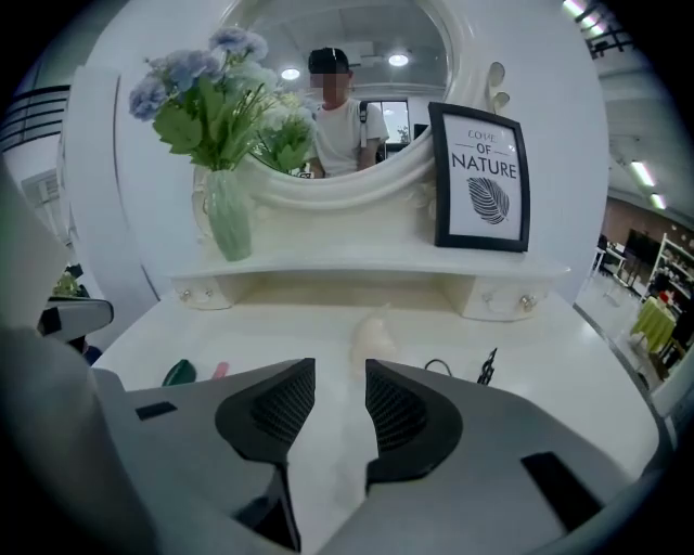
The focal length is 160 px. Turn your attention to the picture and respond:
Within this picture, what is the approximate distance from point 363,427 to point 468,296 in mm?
196

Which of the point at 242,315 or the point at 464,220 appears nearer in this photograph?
the point at 464,220

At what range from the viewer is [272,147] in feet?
0.945

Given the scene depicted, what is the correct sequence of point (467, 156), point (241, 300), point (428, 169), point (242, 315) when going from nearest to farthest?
point (467, 156) → point (428, 169) → point (242, 315) → point (241, 300)

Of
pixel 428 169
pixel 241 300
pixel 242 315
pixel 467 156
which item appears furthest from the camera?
pixel 241 300

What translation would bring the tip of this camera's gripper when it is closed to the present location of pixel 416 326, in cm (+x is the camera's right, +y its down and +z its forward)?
(10.1, 0.9, 9.7)

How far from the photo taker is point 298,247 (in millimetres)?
250

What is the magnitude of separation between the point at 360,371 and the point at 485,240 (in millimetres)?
231

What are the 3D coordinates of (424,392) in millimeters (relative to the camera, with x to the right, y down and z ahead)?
(36, 52, 62)

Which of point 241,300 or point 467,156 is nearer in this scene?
point 467,156

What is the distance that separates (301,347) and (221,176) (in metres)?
0.243

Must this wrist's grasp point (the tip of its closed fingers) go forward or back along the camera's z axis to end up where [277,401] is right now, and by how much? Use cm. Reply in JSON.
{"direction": "back", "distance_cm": 4.7}

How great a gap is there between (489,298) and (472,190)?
146mm

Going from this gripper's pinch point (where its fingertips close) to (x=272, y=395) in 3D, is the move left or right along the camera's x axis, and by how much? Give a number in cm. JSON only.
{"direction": "left", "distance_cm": 2.4}

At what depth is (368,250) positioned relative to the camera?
0.210 m

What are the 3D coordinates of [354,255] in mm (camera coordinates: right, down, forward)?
(10, -30, 199)

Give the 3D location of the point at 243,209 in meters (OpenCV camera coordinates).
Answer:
(-0.143, -0.098, 0.198)

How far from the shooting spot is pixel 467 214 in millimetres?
179

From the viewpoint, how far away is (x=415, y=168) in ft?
0.670

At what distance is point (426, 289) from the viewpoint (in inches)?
10.67

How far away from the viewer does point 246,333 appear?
0.697 ft

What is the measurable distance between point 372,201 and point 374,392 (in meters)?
0.247

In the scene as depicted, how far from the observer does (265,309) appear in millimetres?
261

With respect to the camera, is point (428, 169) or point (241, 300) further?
point (241, 300)

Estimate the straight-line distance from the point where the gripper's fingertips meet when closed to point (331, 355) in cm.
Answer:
8.0

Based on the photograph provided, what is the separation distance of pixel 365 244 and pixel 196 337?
0.306 metres

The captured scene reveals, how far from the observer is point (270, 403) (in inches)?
2.18
